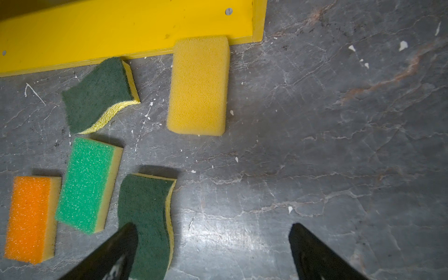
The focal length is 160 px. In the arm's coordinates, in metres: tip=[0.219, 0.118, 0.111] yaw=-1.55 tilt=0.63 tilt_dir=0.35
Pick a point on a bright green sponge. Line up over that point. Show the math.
Bright green sponge: pixel (95, 158)
Spot straight below the gripper: (231, 194)
Gap right in the picture: about -0.186 m
Gap up in the picture: about 0.043 m
Picture right, in the arm's axes = (cos(yaw), sin(yaw)) = (cos(-1.55), sin(-1.55)) = (0.021, -1.000)
Picture up, in the arm's axes = (-sin(yaw), cos(yaw)) = (1.000, 0.021)
Move = gap right * picture right + gap up * picture up = -0.186 * (0.021, -1.000) + 0.043 * (1.000, 0.021) = (0.039, 0.187) m
Goal = tip + move = (0.219, 0.118) + (0.039, 0.187) = (0.258, 0.305) m
Length of the move = sqrt(0.039^2 + 0.187^2) = 0.191 m
Lined up to begin with (within 0.02 m)? 0.191 >= 0.02, so no
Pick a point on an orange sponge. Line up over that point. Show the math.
Orange sponge: pixel (31, 224)
Spot straight below the gripper: (231, 194)
Gap right in the picture: about -0.298 m
Gap up in the picture: about -0.049 m
Picture right, in the arm's axes = (cos(yaw), sin(yaw)) = (cos(-1.55), sin(-1.55)) = (0.021, -1.000)
Picture up, in the arm's axes = (-sin(yaw), cos(yaw)) = (1.000, 0.021)
Move = gap right * picture right + gap up * picture up = -0.298 * (0.021, -1.000) + (-0.049) * (1.000, 0.021) = (-0.055, 0.297) m
Goal = tip + move = (0.219, 0.118) + (-0.055, 0.297) = (0.164, 0.415) m
Length of the move = sqrt((-0.055)^2 + 0.297^2) = 0.302 m
Lined up to begin with (within 0.02 m)? 0.302 >= 0.02, so no
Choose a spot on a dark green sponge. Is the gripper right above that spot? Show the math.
Dark green sponge: pixel (105, 91)
Spot straight below the gripper: (231, 194)
Gap right in the picture: about -0.174 m
Gap up in the picture: about 0.131 m
Picture right, in the arm's axes = (cos(yaw), sin(yaw)) = (cos(-1.55), sin(-1.55)) = (0.021, -1.000)
Picture up, in the arm's axes = (-sin(yaw), cos(yaw)) = (1.000, 0.021)
Move = gap right * picture right + gap up * picture up = -0.174 * (0.021, -1.000) + 0.131 * (1.000, 0.021) = (0.127, 0.177) m
Goal = tip + move = (0.219, 0.118) + (0.127, 0.177) = (0.346, 0.295) m
Length of the move = sqrt(0.127^2 + 0.177^2) = 0.218 m
Lined up (within 0.02 m)? 0.218 >= 0.02, so no
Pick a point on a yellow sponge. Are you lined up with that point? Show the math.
Yellow sponge: pixel (201, 58)
Spot straight below the gripper: (231, 194)
Gap right in the picture: about -0.032 m
Gap up in the picture: about 0.156 m
Picture right, in the arm's axes = (cos(yaw), sin(yaw)) = (cos(-1.55), sin(-1.55)) = (0.021, -1.000)
Picture up, in the arm's axes = (-sin(yaw), cos(yaw)) = (1.000, 0.021)
Move = gap right * picture right + gap up * picture up = -0.032 * (0.021, -1.000) + 0.156 * (1.000, 0.021) = (0.155, 0.035) m
Goal = tip + move = (0.219, 0.118) + (0.155, 0.035) = (0.374, 0.153) m
Length of the move = sqrt(0.155^2 + 0.035^2) = 0.159 m
Lined up (within 0.02 m)? 0.159 >= 0.02, so no
